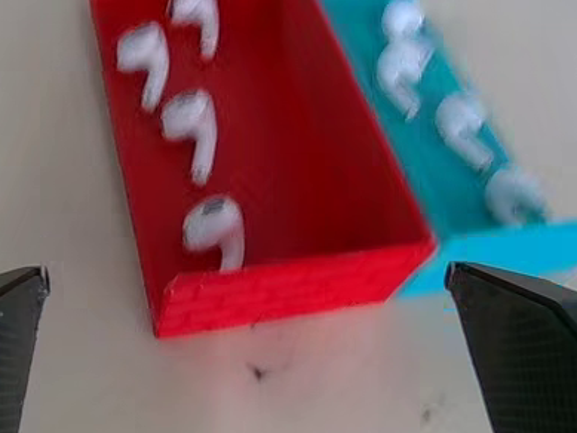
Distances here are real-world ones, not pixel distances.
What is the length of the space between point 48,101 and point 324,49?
0.104 m

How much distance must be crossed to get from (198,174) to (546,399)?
147mm

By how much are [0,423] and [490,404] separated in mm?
73

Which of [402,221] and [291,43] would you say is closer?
[402,221]

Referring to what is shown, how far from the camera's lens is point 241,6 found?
0.262 m

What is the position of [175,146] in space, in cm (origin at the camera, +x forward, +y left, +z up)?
(21.2, 4.2, 2.6)

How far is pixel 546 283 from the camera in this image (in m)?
0.085

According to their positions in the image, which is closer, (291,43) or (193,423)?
(193,423)

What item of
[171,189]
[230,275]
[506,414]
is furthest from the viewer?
[171,189]

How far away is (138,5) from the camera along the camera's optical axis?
0.243 m

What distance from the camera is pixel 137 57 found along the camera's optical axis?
21.7 centimetres

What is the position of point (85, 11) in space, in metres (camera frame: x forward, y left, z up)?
(0.239, 0.085, 0.086)

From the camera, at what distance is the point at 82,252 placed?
17.9cm

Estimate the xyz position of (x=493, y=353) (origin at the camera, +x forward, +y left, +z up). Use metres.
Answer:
(0.093, -0.031, -0.021)

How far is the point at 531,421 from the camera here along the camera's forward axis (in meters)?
0.081

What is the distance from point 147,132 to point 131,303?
68 mm

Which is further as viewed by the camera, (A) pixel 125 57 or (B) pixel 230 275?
(A) pixel 125 57

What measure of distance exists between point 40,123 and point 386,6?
172mm

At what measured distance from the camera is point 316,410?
17.5 cm

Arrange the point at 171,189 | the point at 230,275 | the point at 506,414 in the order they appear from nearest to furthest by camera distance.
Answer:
the point at 506,414, the point at 230,275, the point at 171,189

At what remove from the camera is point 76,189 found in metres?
0.191

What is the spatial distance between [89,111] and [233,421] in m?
0.122

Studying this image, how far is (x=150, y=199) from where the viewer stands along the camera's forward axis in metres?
0.197
